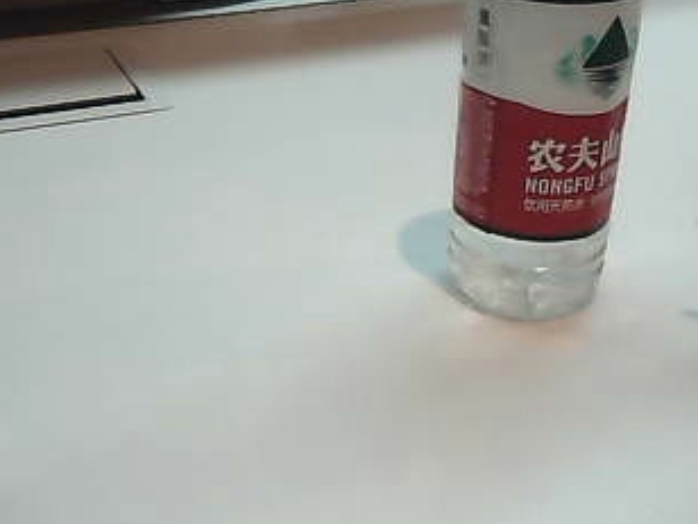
1. I want to know how far the spot at pixel (402, 316) is from the camera. In m, please. A rough figure will do.
0.41 m
2. The spot at pixel (266, 116) vs the spot at pixel (624, 87): is the first one farther from the camera? True or false?
True
3. Find the depth of the spot at pixel (572, 26). In m, please. A rough figure will do.
0.34 m
4. Measure the straight-line distance from the spot at pixel (245, 445) to the spot at pixel (624, 87). In m, please. A rough figure will do.
0.18 m
5. Which of the spot at pixel (245, 445) or the spot at pixel (309, 200) is the shorter distance from the camera?
The spot at pixel (245, 445)
